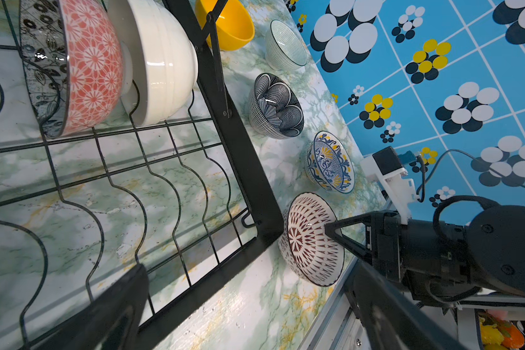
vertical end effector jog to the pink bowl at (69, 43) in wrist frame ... Up by 0.086 meters.
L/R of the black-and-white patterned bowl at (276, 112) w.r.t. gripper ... Right.
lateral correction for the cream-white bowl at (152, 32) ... Left.
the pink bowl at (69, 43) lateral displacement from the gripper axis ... Left by 0.111 meters.
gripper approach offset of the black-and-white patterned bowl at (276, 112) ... 0.328 meters.
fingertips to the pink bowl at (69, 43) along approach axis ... 0.085 meters.
